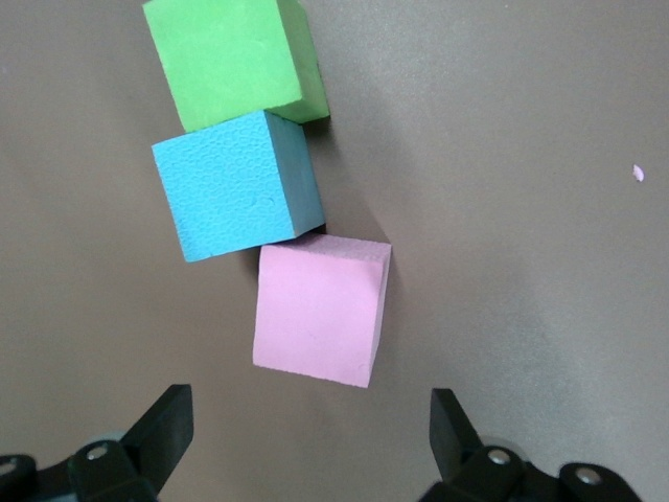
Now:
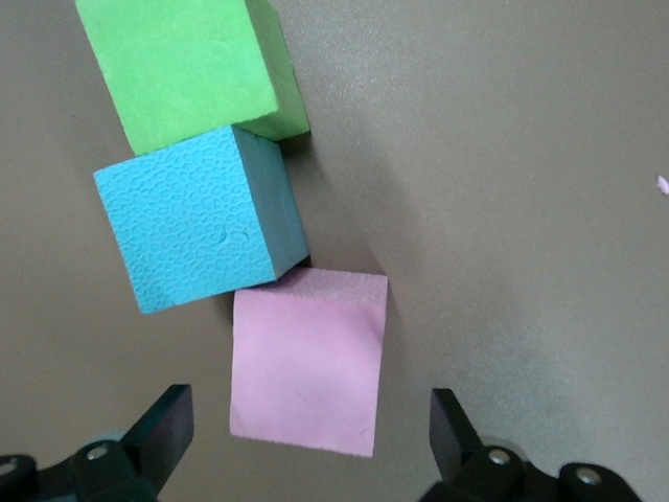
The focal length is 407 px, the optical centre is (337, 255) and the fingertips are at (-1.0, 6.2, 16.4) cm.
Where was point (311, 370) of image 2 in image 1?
[320, 313]
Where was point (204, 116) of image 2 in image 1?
[242, 102]
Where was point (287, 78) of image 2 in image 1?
[312, 70]
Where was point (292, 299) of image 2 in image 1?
[307, 255]
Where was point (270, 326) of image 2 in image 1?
[289, 276]
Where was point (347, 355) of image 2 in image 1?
[350, 302]
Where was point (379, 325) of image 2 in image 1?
[378, 279]
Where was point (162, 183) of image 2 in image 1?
[206, 156]
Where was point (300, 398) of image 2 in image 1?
[311, 336]
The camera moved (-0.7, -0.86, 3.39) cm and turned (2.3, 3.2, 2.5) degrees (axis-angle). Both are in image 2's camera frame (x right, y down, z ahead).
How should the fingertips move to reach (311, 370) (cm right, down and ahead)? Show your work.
Match in image 1: (320, 313)
Lens distortion: small
Without the rotation = (320, 313) rotated by (-2.3, -3.2, -2.5) degrees = (300, 331)
Parallax in y = 331 − 370 = -39 px
Pixels from centre = 331 − 255 = 76 px
Depth = (focal length × move down − pixels from centre × move ahead) / parallax = (407 × (-0.86) − 76 × 3.39) / (-39) = (-350.02 − 257.64) / (-39) = -607.66 / (-39) = 15.6 cm
Right of the camera = (x − centre x) × depth / focal length = (311 − 337) × 15.6 / 407 = -1.0 cm
Down from the camera = (y − centre y) × depth / focal length = (370 − 255) × 15.6 / 407 = 4.4 cm
From the fingertips = (right, down, depth) − fingertips = (-1.0, 4.4, 15.6) − (-1.0, 6.2, 16.4) = (0.0, -1.8, -0.8) cm
Between the fingers? no
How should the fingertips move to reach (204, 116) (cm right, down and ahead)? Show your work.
Match in image 1: (242, 102)
Lens distortion: small
Without the rotation = (242, 102) rotated by (-2.3, -3.2, -2.5) degrees = (213, 123)
Parallax in x = 213 − 204 = 9 px, too small to triangulate
Estimated depth ≈ 14.7 cm
Right of the camera = (x − centre x) × depth / focal length = (204 − 337) × 14.7 / 407 = -4.8 cm
Down from the camera = (y − centre y) × depth / focal length = (116 − 255) × 14.7 / 407 = -5.0 cm
From the fingertips = (right, down, depth) − fingertips = (-4.8, -5.0, 14.7) − (-1.0, 6.2, 16.4) = (-3.8, -11.2, -1.7) cm
Between the fingers? no
